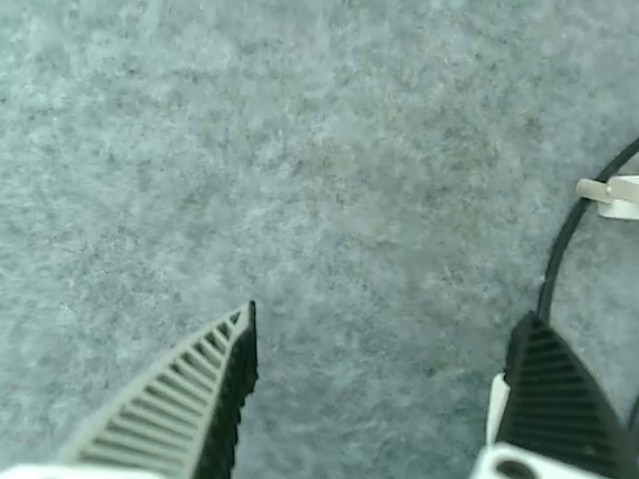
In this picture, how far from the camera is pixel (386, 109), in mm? 181mm
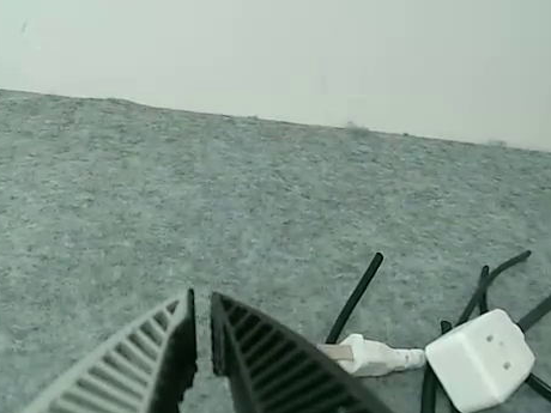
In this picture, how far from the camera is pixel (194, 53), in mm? 416mm
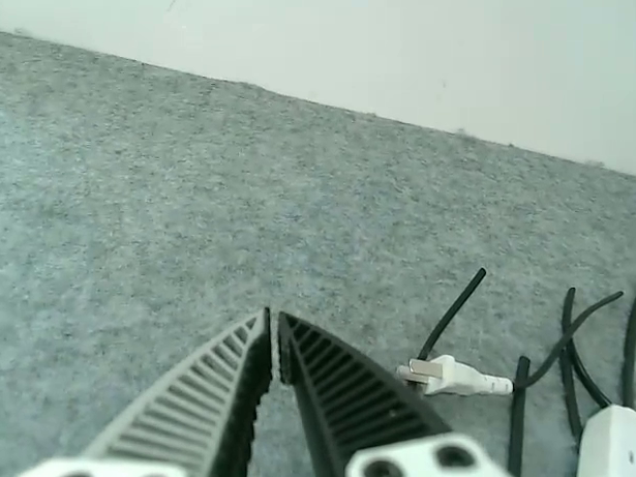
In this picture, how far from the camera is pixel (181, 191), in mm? 295mm
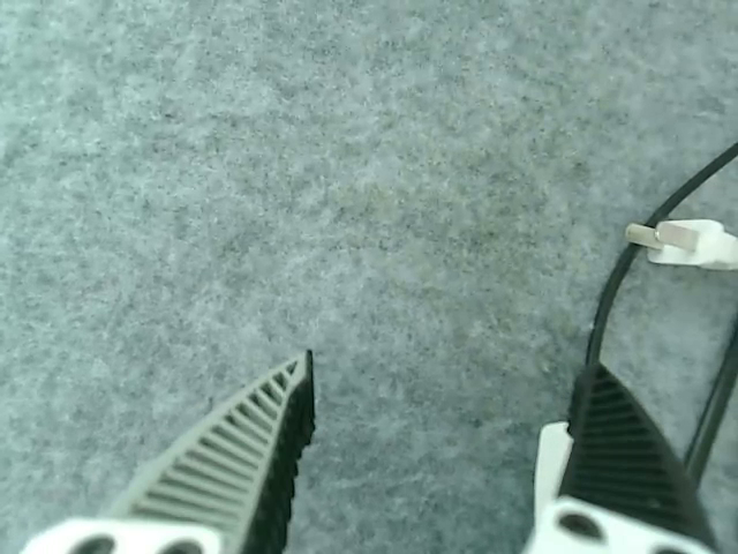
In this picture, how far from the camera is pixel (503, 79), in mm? 195mm
